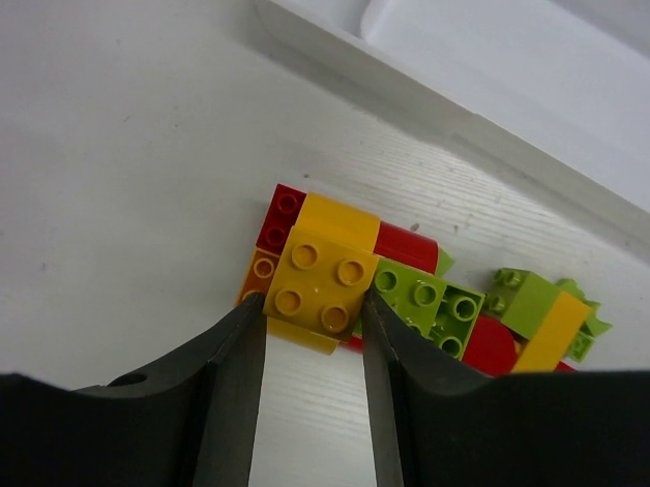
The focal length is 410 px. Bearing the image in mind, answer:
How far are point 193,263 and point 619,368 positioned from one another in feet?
0.866

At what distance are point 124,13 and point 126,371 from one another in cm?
21.1

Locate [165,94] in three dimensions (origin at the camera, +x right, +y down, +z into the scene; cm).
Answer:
(-9.4, -8.7, 24.0)

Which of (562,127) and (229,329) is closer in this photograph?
(229,329)

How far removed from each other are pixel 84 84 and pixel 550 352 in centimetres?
30.1

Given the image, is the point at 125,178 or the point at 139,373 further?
the point at 125,178

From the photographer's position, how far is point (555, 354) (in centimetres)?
21.1

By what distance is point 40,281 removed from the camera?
241 mm

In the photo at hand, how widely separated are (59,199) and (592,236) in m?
0.318

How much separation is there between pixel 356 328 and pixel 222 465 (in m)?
0.078

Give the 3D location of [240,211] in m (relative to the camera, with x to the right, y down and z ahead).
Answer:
(-0.049, -0.019, 0.241)

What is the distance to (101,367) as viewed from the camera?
241 mm

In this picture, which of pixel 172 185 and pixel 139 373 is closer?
pixel 139 373

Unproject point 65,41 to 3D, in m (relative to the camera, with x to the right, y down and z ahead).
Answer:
(-0.152, -0.118, 0.239)

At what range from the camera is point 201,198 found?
0.240 metres

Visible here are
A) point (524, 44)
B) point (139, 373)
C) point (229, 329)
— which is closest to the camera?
point (139, 373)

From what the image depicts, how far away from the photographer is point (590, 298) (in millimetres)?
242

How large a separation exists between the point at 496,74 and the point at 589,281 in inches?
5.32

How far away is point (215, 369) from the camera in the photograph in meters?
0.079

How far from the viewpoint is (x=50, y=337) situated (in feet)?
0.791

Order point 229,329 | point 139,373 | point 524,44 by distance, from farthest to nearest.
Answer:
point 524,44 > point 229,329 > point 139,373

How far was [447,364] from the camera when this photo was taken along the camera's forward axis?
8.0 centimetres

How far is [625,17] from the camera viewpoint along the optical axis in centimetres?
22.7
